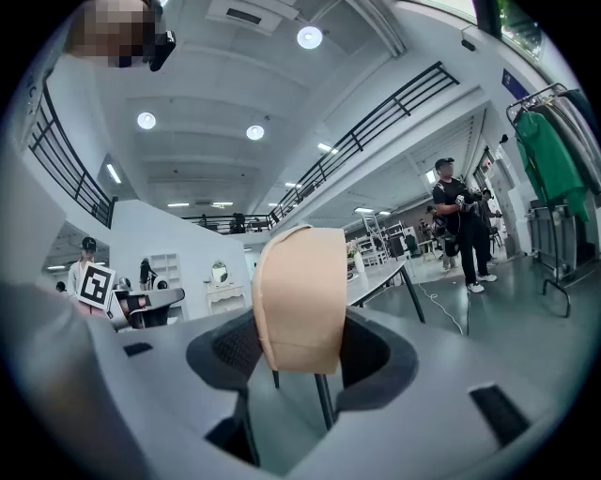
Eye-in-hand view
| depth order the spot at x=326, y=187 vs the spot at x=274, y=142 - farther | The spot at x=274, y=142 |
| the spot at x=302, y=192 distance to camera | 4.71 metres |
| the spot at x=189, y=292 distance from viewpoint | 2.81 metres |
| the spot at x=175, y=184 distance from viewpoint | 5.11 metres |
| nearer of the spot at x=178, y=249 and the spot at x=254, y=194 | The spot at x=178, y=249 |
